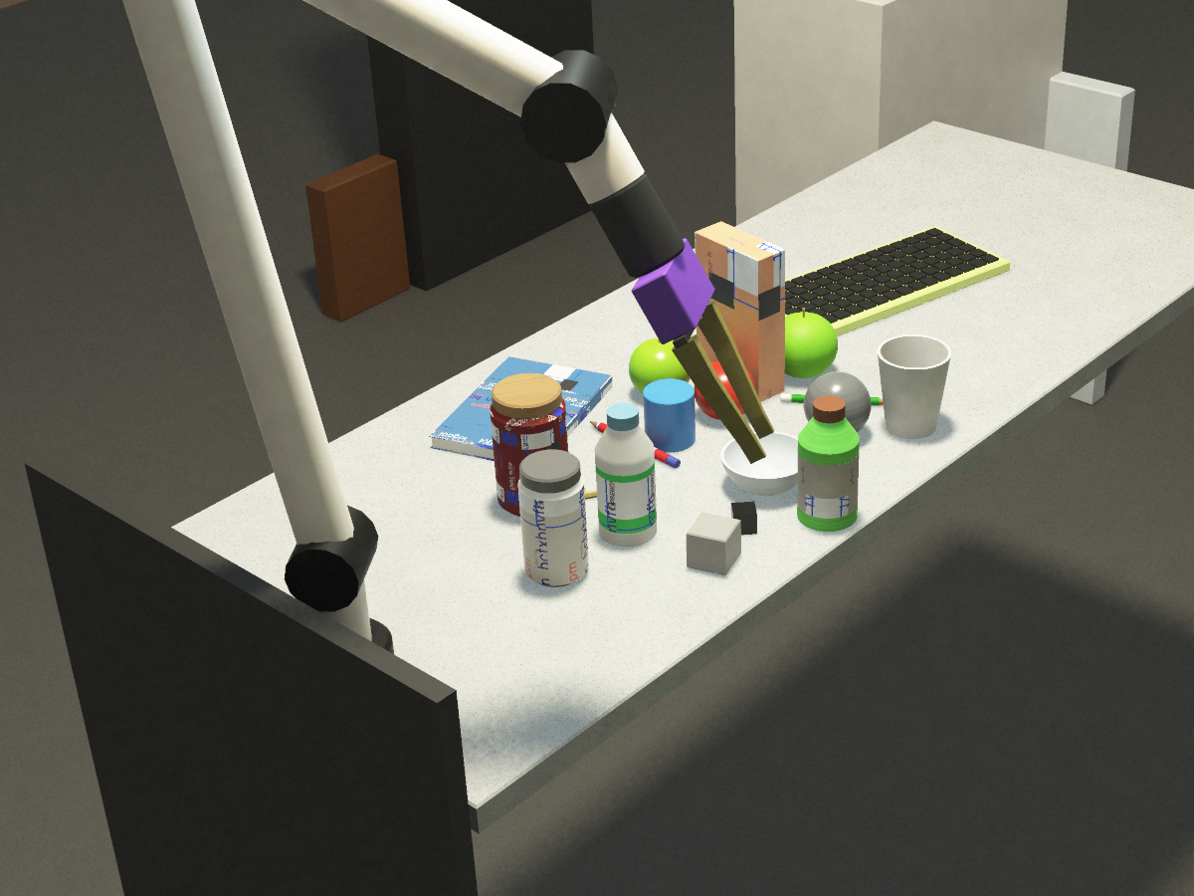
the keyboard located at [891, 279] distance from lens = 2.28 m.
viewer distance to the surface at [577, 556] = 1.79 m.
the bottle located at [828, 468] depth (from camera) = 1.83 m.
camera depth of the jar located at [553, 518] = 1.76 m.
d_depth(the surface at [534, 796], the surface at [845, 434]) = 1.08 m.
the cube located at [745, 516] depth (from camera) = 1.85 m.
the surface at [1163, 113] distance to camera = 5.05 m.
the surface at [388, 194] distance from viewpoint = 4.23 m.
